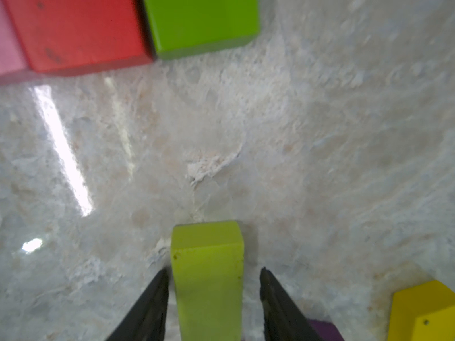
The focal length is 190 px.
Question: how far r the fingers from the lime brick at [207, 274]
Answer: About 1.8cm from the lime brick at [207, 274].

